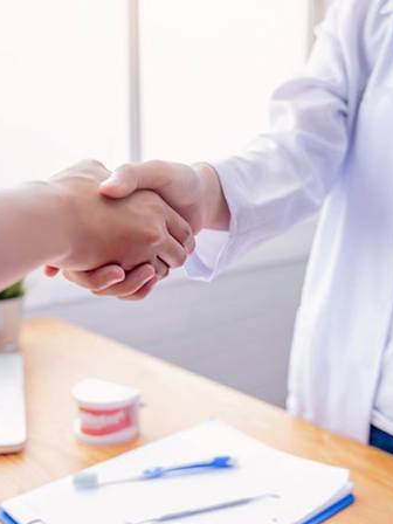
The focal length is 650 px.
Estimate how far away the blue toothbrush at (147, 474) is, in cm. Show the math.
Opposite edges: (72, 483), (235, 462)
Real size across the view ≈ 19.2 cm
Size in pixels = √((235 − 72)² + (483 − 462)²) = 164 px
Distance from the camera = focal length × real size / size in pixels = 650 × 19.2 / 164 = 76.1 cm
